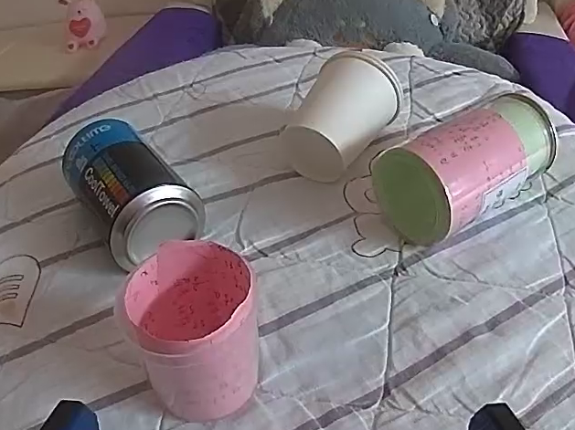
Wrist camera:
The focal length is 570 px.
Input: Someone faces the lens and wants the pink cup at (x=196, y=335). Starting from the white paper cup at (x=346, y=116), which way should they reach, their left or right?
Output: Right.
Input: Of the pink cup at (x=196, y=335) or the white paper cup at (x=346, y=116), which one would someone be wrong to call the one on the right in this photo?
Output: The pink cup.
